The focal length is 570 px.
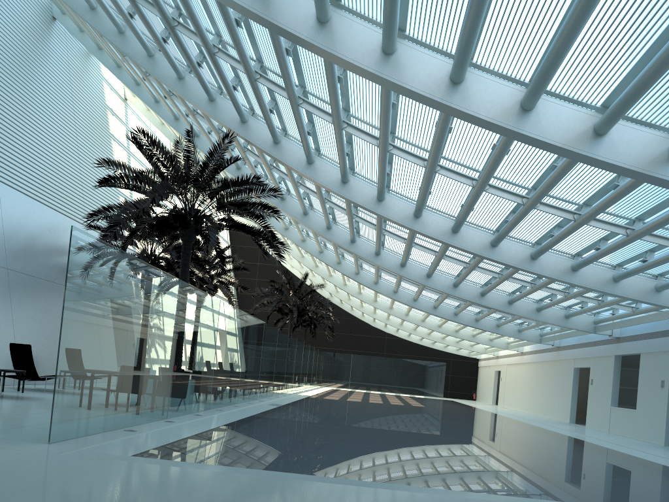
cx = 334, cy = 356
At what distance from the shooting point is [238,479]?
5.79 meters

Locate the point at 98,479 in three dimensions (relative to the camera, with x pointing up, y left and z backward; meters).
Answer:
(-1.12, 2.15, -5.20)

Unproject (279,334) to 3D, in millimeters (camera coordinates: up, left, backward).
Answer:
(875, 2166, -22614)

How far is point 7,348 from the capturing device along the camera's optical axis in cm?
1554

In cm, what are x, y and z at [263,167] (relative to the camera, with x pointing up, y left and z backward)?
(627, 234, -1881)

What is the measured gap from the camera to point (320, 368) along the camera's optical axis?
4167 cm

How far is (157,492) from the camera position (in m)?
4.91

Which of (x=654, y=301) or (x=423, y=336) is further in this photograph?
(x=423, y=336)

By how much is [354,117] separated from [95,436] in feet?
23.7

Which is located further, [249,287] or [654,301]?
[249,287]

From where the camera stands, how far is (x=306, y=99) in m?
10.6

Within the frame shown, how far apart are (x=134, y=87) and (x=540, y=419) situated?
66.0 ft

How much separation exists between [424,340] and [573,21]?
38383 millimetres

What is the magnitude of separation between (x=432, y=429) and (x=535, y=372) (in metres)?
16.0

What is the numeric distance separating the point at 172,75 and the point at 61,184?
8012 millimetres

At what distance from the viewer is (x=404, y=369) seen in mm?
42728

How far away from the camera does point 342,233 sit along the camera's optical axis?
1963 centimetres

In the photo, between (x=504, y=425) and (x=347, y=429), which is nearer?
(x=347, y=429)

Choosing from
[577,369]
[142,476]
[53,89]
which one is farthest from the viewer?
[577,369]

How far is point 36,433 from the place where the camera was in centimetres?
753

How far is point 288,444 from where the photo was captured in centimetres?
915

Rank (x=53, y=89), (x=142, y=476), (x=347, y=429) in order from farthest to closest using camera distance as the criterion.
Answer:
(x=53, y=89) → (x=347, y=429) → (x=142, y=476)

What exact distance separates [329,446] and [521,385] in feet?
78.1
